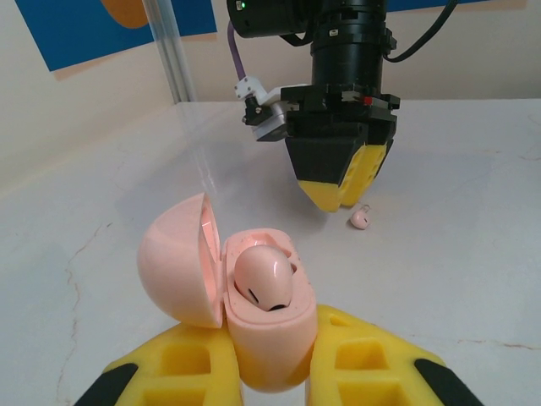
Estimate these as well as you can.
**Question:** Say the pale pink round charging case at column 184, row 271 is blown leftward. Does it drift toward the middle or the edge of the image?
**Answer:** The edge.

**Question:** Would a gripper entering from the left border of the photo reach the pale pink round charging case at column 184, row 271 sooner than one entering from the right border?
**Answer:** Yes.

